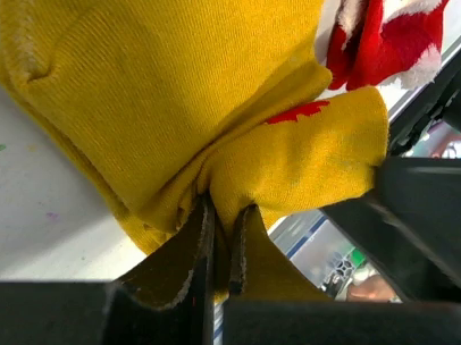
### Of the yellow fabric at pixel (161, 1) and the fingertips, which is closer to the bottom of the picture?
The fingertips

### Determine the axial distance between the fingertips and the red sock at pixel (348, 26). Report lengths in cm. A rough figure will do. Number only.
6

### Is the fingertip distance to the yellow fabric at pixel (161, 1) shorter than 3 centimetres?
No

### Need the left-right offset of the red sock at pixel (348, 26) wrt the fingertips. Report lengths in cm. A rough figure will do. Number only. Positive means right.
4

